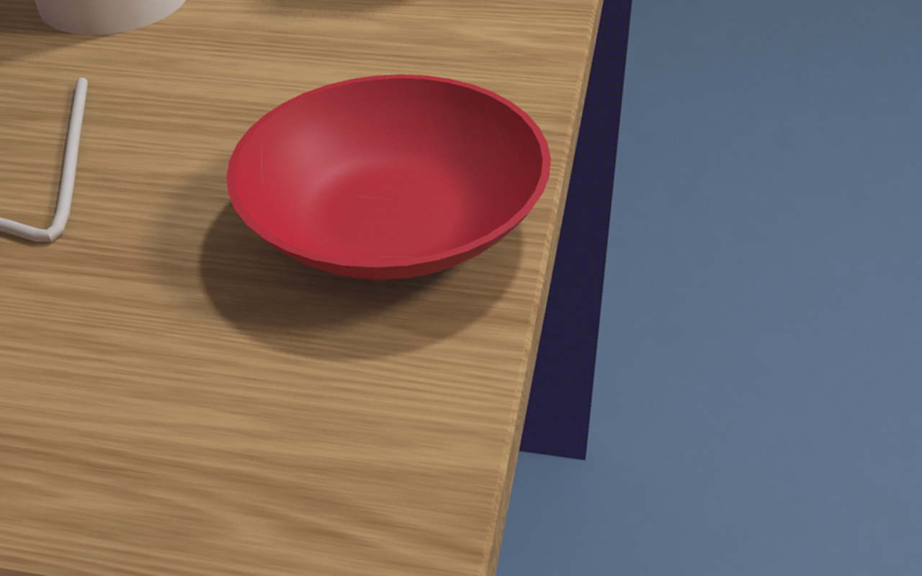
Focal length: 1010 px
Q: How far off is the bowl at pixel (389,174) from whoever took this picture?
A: 40.0 centimeters
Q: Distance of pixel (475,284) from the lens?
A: 35.8 centimeters
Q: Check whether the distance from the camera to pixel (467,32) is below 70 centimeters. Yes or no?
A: yes
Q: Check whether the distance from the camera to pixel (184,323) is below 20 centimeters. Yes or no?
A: no
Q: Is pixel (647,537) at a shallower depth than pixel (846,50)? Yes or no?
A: yes
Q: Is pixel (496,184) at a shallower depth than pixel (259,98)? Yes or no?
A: yes
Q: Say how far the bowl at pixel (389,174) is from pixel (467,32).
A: 12.4 centimeters
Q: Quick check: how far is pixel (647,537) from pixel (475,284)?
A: 95.8 centimeters
